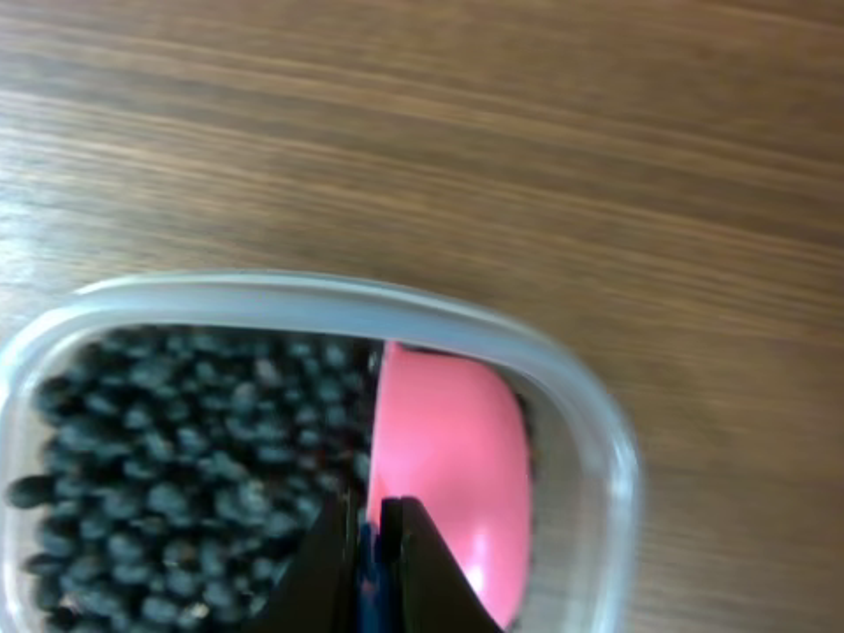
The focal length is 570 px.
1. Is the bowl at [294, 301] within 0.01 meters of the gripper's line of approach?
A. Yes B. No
B
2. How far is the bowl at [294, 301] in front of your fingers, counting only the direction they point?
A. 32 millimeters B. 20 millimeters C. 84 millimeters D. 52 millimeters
D
